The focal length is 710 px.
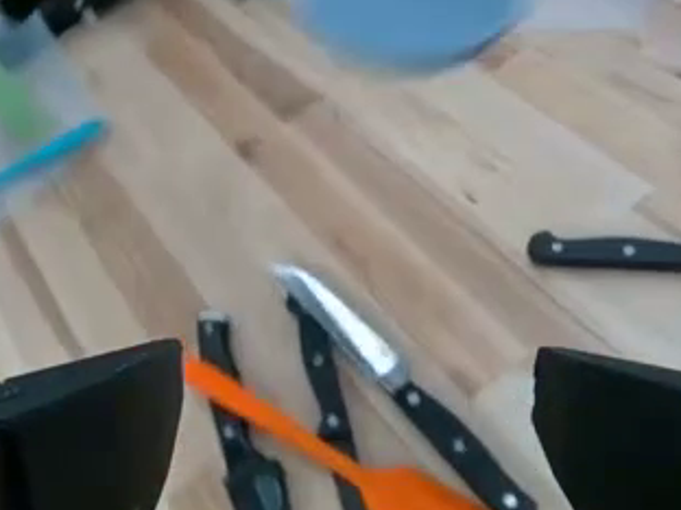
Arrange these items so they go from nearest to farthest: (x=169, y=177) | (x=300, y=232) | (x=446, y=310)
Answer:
(x=446, y=310)
(x=300, y=232)
(x=169, y=177)

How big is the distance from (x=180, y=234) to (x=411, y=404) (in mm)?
227

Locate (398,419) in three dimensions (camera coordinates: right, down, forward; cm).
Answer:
(3.2, 9.5, 41.1)

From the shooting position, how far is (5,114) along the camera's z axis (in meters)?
0.53

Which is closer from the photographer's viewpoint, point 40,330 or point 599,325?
point 599,325

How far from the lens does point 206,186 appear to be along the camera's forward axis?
1.787 ft

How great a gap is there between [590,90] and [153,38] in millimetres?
396

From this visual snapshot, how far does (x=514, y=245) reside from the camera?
45.3cm

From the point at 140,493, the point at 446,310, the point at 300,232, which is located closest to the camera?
the point at 140,493

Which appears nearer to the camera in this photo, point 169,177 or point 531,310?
point 531,310

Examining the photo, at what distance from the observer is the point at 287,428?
1.339ft

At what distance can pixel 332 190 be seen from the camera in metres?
0.51

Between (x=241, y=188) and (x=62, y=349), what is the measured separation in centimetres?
17.7

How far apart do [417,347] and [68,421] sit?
37.1 centimetres

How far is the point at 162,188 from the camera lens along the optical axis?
1.820 ft

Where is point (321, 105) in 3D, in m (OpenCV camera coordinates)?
(-0.016, -0.117, 0.558)

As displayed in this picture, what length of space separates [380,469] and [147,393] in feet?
1.05

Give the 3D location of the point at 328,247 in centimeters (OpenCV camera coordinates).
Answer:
(-1.0, -0.5, 48.7)

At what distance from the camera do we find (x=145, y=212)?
0.55 meters

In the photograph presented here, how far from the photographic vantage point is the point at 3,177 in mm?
577

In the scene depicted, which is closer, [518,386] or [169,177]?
[518,386]

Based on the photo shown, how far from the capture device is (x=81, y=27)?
705 millimetres

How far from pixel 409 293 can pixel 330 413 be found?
0.09 m
